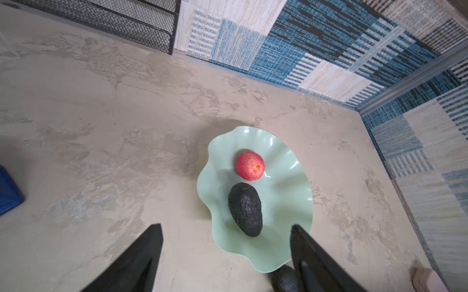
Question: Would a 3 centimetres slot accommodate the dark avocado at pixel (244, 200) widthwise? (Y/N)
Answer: N

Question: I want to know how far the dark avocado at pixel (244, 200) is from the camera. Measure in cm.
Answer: about 26.6 centimetres

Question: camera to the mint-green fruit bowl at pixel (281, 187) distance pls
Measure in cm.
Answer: about 35.5 centimetres

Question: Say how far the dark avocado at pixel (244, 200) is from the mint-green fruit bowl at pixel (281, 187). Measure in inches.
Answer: about 5.0 inches

